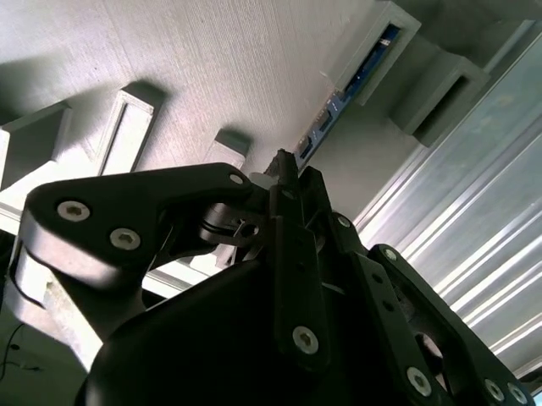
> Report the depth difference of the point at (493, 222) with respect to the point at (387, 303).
about 4.4 in
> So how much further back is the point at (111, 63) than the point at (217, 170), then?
about 1.4 in
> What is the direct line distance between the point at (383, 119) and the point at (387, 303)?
about 4.1 in
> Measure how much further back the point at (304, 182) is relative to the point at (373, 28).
about 1.1 in
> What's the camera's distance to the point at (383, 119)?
about 6.4 in
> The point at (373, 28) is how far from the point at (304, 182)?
about 2.6 in
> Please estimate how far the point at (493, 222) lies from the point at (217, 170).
about 6.8 in
